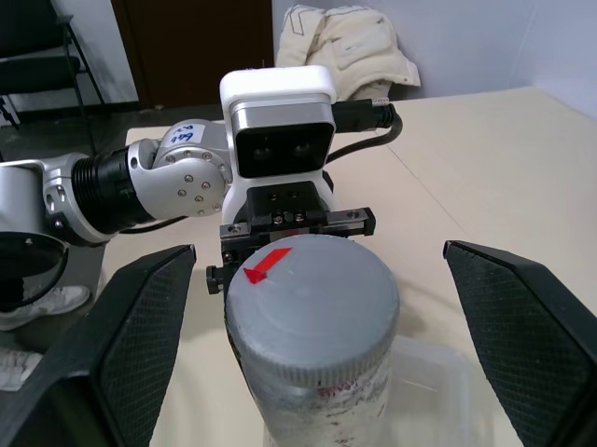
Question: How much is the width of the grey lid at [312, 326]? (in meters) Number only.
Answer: 0.042

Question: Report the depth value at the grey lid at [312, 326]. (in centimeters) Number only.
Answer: 8.4

